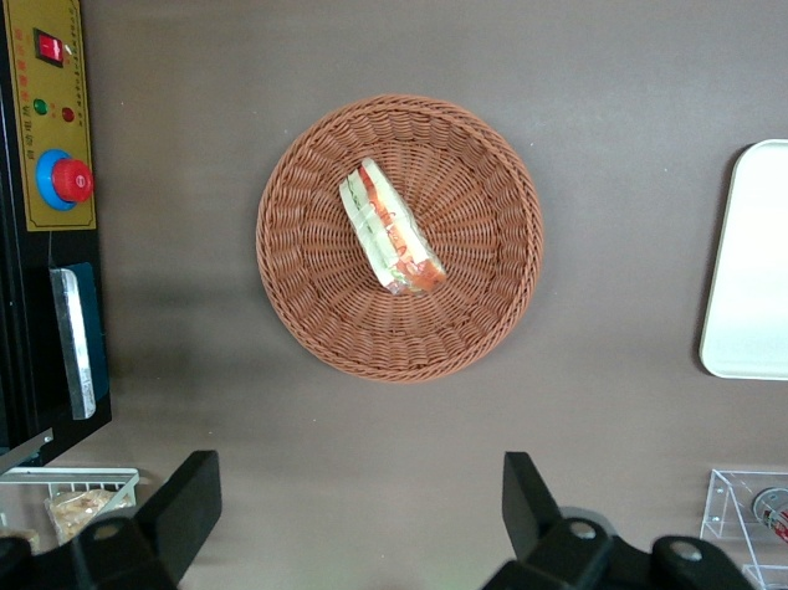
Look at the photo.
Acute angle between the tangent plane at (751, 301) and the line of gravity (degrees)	89°
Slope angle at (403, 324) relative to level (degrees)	2°
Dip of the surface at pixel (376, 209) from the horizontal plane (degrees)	45°
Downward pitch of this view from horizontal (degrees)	78°
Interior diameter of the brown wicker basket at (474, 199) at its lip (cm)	27.3 centimeters
